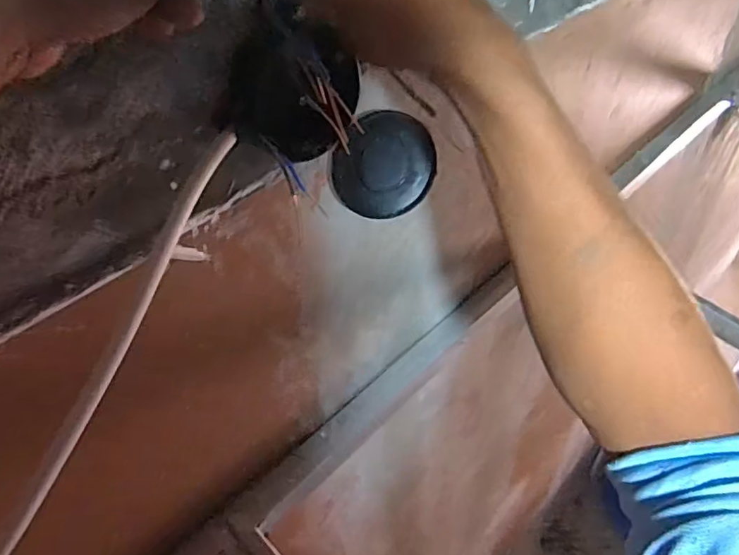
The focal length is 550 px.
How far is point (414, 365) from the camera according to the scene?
0.67 metres

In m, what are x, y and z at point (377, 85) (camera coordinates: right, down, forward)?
(0.007, -0.150, 0.426)

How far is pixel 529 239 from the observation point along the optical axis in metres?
0.27

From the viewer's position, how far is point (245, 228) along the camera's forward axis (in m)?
0.41

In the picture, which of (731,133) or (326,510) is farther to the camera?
(731,133)

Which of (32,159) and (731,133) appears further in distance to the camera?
(731,133)

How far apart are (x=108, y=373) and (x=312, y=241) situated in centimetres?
22.1

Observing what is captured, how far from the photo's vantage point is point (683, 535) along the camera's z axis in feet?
0.75

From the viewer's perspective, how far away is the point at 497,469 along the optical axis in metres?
1.30

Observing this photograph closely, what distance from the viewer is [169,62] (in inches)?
12.27

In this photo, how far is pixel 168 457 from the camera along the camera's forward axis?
0.49 meters

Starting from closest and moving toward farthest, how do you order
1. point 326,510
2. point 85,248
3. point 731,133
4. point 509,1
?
1. point 85,248
2. point 509,1
3. point 326,510
4. point 731,133

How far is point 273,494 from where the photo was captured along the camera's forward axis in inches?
22.47

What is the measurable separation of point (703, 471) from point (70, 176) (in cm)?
35.3

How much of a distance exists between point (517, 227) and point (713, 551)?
16.3 cm

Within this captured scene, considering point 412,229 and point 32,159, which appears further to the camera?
point 412,229

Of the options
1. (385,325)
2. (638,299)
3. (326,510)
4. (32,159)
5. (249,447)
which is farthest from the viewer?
(326,510)

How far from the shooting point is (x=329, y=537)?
789 millimetres

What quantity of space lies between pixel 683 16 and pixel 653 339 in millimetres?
730

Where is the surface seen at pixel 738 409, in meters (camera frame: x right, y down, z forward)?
(0.180, 0.065, 0.256)

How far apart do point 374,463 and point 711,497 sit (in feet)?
1.91

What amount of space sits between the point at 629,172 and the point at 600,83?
245 millimetres

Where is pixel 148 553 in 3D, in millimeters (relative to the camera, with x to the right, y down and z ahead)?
(-198, 248, 512)
